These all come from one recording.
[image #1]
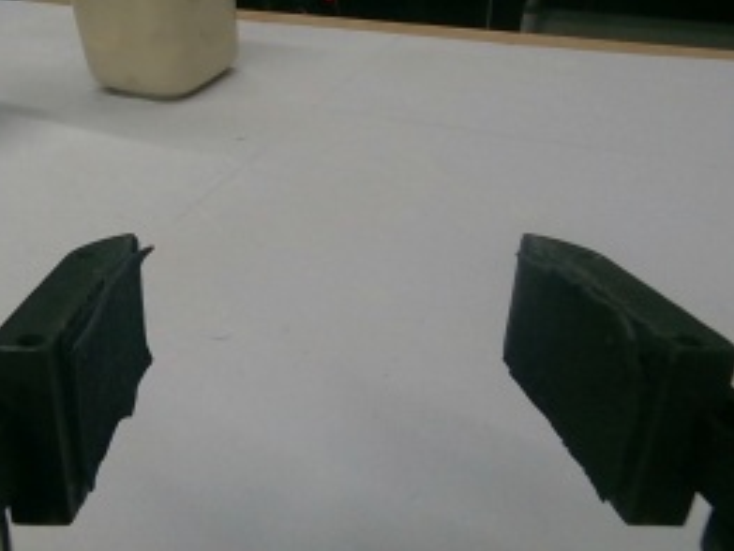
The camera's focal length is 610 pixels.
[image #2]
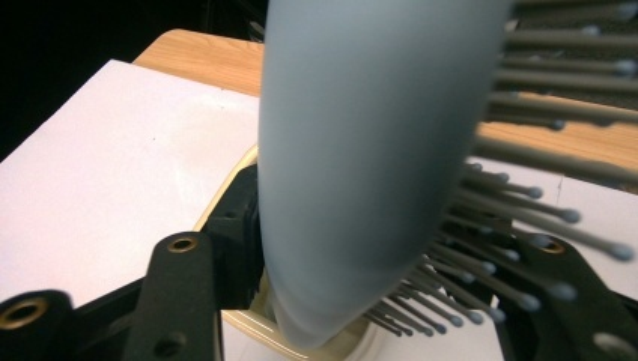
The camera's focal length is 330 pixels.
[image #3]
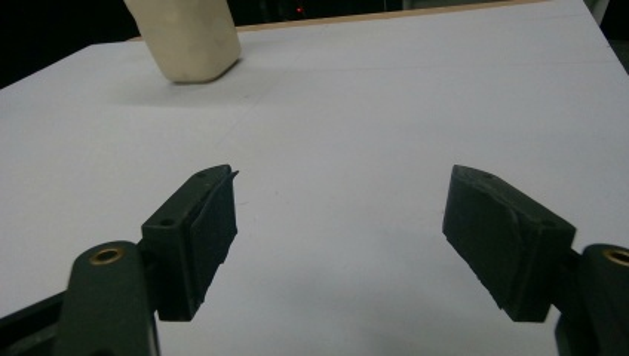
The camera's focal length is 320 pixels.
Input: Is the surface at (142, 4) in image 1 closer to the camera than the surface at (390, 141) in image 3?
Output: no
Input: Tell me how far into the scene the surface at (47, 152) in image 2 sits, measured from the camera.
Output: 355 millimetres
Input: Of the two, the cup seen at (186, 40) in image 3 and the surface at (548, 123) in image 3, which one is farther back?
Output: the cup seen at (186, 40) in image 3
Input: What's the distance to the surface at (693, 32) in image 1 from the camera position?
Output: 1520 millimetres
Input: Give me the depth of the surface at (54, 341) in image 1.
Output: 64 millimetres
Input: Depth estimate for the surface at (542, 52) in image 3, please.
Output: 270 millimetres
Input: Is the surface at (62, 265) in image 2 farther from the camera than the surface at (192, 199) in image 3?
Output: yes
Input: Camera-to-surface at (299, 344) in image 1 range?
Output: 198 millimetres
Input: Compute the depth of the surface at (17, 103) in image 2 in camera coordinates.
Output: 822 millimetres
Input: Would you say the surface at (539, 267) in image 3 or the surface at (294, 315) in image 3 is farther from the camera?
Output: the surface at (294, 315) in image 3
